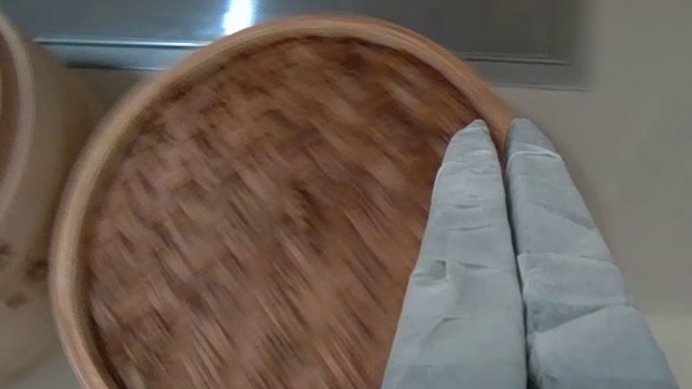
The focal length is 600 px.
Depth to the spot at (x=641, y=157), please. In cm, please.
42.8 cm
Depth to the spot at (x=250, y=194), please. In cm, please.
36.8 cm
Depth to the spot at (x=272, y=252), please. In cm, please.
35.6 cm
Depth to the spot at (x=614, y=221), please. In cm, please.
41.6 cm
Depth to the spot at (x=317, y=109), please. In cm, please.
36.9 cm
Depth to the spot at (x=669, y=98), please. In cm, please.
43.9 cm
